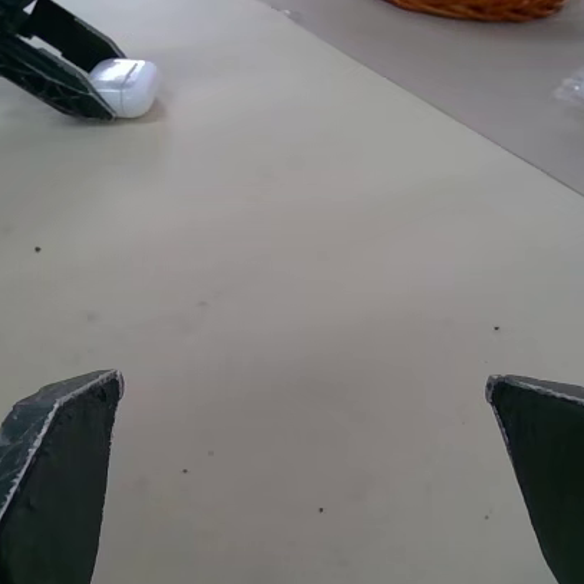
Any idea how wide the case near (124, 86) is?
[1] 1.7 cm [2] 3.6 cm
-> 2
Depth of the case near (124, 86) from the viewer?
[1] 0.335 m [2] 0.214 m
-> 1
